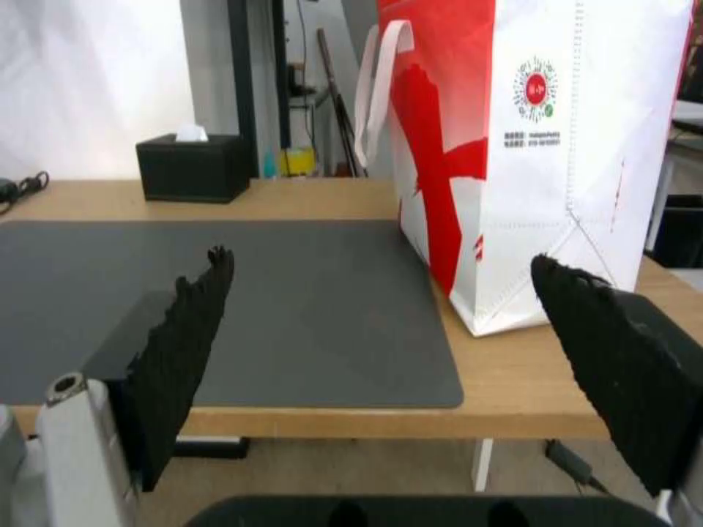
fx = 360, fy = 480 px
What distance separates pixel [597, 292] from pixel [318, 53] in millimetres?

Around 3065 millimeters.

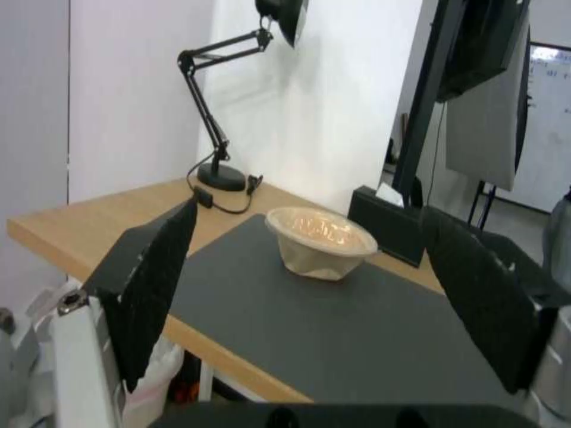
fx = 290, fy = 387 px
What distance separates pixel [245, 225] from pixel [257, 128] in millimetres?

Around 435 millimeters.

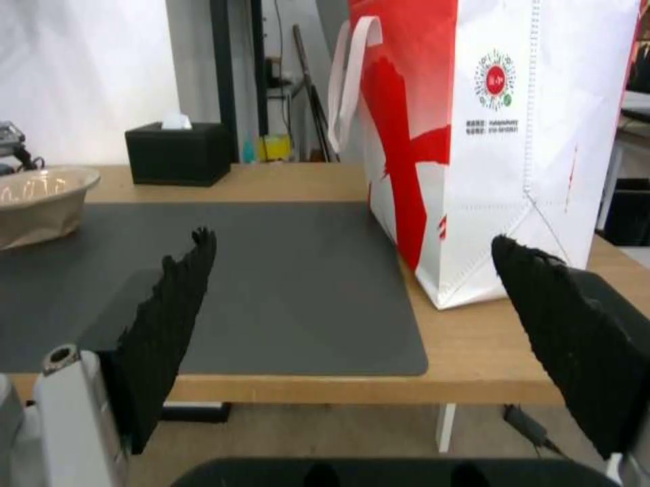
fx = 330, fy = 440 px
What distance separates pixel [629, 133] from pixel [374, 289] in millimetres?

Around 1385 millimeters.

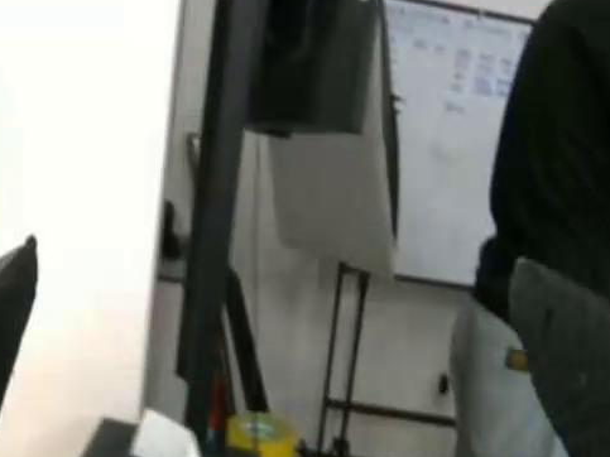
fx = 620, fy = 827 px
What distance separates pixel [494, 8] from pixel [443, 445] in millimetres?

Around 1592 millimeters.

